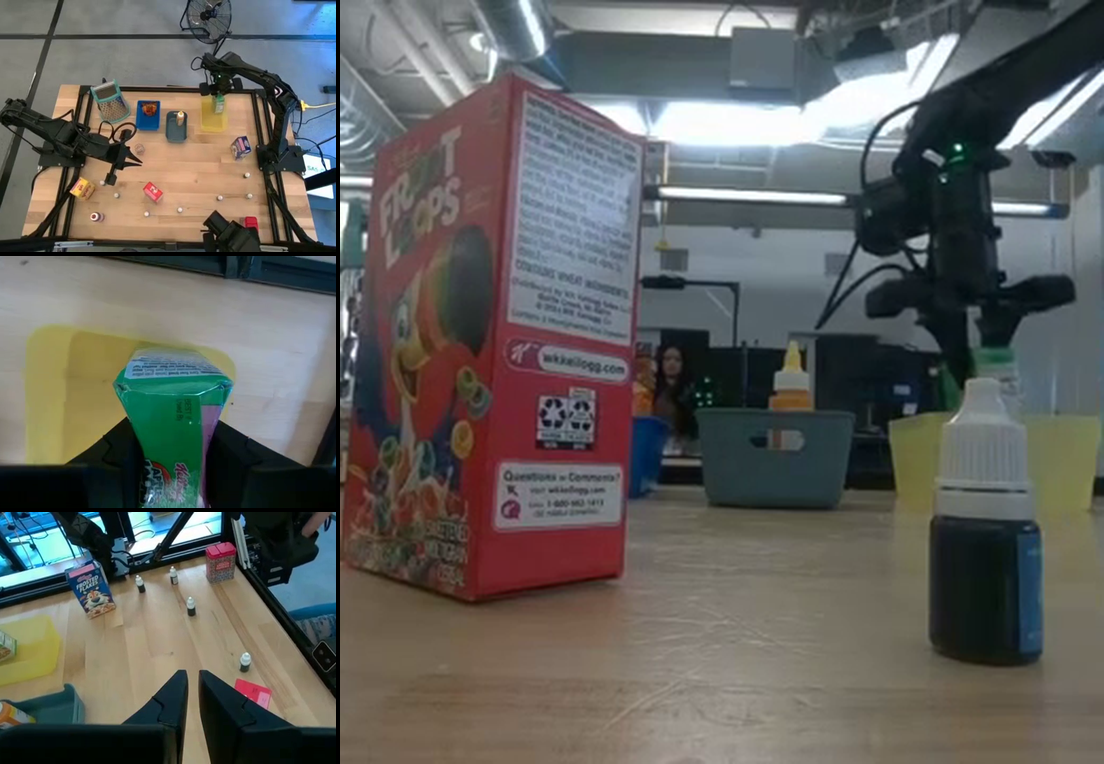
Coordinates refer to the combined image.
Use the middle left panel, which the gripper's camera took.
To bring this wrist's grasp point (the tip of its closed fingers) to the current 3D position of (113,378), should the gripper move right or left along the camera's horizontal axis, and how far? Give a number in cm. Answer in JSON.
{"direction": "left", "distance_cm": 5.0}

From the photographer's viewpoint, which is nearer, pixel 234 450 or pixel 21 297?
pixel 234 450

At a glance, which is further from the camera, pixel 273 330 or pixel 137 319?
pixel 273 330

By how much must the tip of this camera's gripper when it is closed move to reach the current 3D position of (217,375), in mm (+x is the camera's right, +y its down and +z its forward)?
(16, -20, -28)

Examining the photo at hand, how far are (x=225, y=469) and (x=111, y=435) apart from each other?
0.038m

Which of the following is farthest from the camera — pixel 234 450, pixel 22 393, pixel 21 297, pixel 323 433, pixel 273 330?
pixel 323 433

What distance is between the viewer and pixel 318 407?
25.1cm

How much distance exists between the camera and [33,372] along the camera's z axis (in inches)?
7.42

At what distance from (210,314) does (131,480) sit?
163mm

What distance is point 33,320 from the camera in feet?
0.574

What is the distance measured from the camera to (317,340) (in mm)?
225

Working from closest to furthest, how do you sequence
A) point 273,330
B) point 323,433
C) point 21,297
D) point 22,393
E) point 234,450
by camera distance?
point 234,450 < point 21,297 < point 22,393 < point 273,330 < point 323,433

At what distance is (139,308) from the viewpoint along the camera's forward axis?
0.187 m

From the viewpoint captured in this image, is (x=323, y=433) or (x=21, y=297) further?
(x=323, y=433)

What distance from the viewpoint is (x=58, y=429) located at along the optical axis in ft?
0.687

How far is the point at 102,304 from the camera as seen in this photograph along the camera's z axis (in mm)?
181

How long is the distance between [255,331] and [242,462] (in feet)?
0.567

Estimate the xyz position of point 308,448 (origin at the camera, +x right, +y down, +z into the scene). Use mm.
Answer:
(157, 75, 268)

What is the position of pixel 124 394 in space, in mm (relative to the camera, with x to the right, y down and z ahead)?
(-14, 4, 74)

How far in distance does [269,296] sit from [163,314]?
0.094 m

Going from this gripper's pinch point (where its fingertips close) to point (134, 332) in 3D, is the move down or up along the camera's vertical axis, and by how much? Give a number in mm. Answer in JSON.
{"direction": "up", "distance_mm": 60}

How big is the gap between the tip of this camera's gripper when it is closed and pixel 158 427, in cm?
3.5

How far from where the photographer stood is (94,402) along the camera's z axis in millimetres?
207

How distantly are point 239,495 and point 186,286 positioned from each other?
16.5 centimetres

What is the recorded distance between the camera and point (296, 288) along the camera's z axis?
19.4cm

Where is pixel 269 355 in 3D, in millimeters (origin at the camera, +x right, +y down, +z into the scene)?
(94, -25, 222)

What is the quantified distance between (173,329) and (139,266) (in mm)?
57
